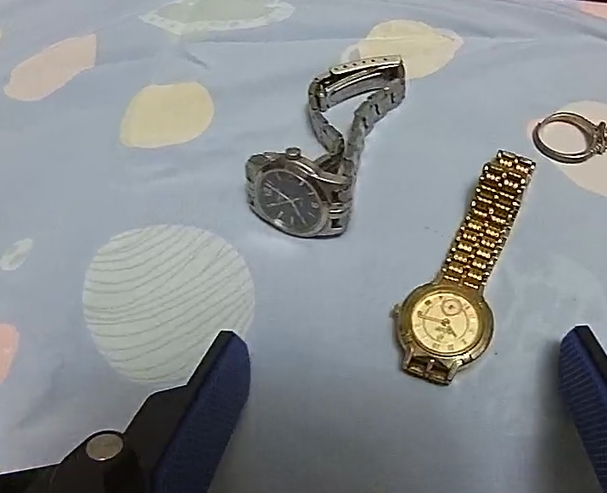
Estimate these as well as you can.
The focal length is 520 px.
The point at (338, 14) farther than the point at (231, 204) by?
4.3cm
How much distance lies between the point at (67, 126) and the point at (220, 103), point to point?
6.2cm
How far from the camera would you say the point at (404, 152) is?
15.4cm
